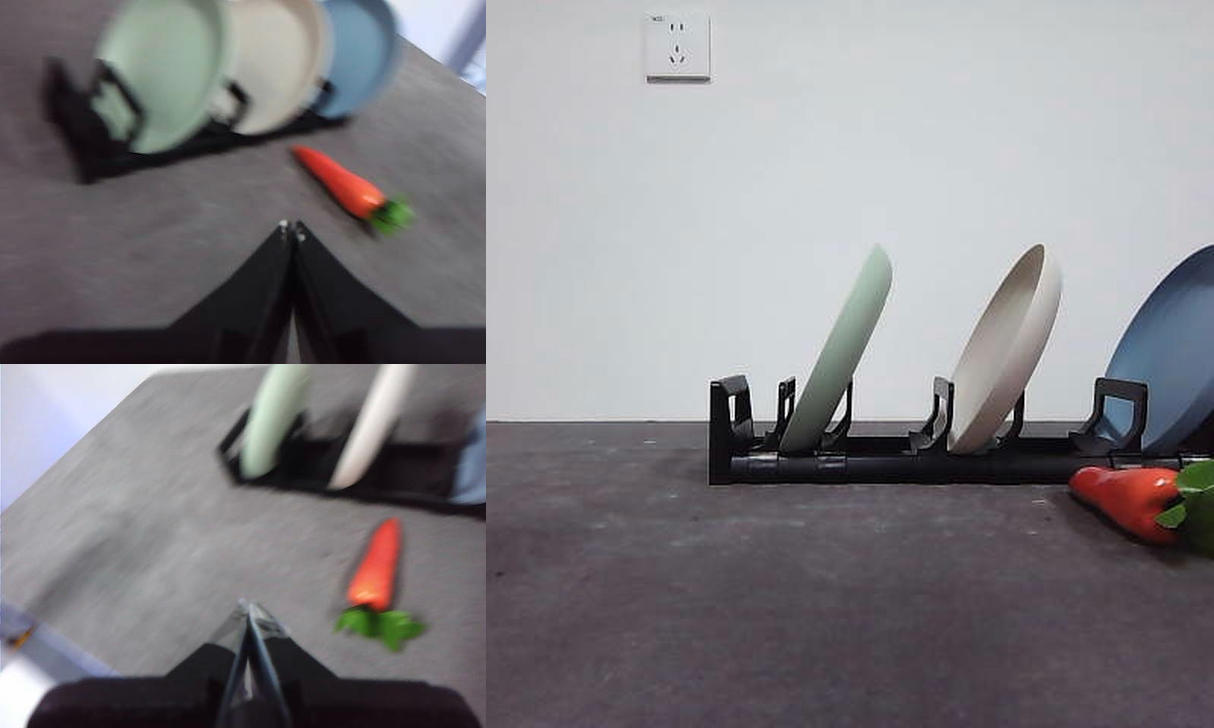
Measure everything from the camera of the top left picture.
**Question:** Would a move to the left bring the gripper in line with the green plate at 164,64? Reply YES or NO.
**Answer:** YES

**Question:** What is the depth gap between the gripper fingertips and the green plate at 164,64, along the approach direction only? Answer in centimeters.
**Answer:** 41.9 cm

